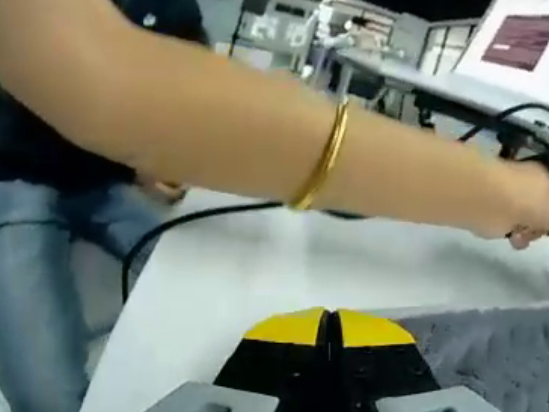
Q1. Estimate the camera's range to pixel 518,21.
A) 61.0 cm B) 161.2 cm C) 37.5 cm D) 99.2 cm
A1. C)

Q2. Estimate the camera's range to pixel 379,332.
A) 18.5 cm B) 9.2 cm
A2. B)

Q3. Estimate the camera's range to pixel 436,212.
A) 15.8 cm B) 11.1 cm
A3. A)

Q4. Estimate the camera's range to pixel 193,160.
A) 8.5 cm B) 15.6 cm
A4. B)

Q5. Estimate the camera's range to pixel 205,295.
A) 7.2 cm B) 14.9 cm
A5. B)

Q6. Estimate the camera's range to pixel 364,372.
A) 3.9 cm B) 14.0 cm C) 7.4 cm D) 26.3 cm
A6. C)

